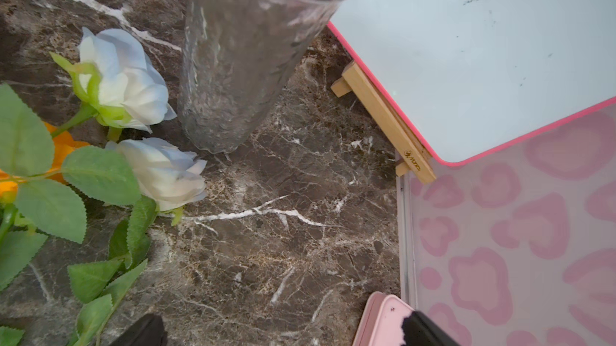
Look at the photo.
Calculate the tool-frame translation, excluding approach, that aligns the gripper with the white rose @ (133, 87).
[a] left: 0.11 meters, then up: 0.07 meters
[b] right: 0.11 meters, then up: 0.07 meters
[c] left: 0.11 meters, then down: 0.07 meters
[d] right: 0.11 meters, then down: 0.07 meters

[a] left: 0.11 meters, then up: 0.07 meters

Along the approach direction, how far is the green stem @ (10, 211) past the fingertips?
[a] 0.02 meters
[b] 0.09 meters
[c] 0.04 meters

[b] 0.09 meters

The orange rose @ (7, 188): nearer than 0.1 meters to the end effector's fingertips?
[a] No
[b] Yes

[a] No

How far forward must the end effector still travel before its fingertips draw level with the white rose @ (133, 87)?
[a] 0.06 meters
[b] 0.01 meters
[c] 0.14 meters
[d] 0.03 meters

[c] 0.14 meters

